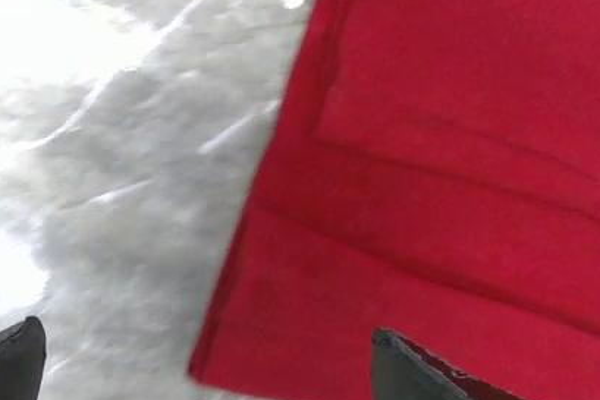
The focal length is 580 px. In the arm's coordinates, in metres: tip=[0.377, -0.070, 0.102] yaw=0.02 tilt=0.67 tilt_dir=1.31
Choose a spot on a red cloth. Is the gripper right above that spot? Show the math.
Red cloth: at (476, 185)
Spot straight below the gripper: (167, 261)
Offset right in the image ≈ 0.133 m
Offset up in the image ≈ 0.031 m
Image right, in the arm's axes = (cos(yaw), sin(yaw)) = (cos(0.02), sin(0.02)) = (1.000, 0.020)
Image up, in the arm's axes = (-sin(yaw), cos(yaw)) = (-0.020, 1.000)
Move = offset right × image right + offset up × image up = 0.133 × (1.000, 0.020) + 0.031 × (-0.020, 1.000) = (0.132, 0.034) m
Target = tip + move = (0.377, -0.070) + (0.132, 0.034) = (0.509, -0.036) m
Distance to move = √(0.132² + 0.034²) = 0.136 m
Lined up (within 0.02 m)? 0.136 ≥ 0.02, so no
